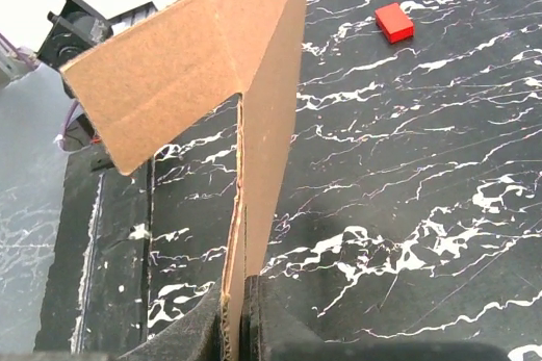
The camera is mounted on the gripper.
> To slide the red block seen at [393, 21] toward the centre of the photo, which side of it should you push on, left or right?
right
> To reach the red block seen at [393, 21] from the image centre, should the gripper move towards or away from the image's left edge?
away from
